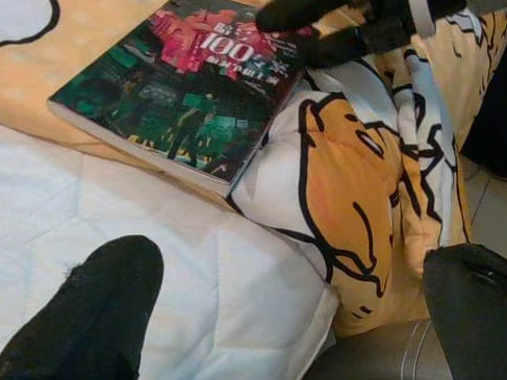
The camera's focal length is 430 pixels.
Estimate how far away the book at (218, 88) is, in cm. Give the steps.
Actual size: about 12.6 cm
Opposite edges: (122, 39), (272, 116)
Size in the image = sqrt((272 - 122)^2 + (116 - 39)^2) = 169 px
Distance = focal length * actual size / size in the image = 430 * 12.6 / 169 = 32.1 cm
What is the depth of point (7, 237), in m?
0.25
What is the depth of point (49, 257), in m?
0.25
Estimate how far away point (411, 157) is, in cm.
36.4
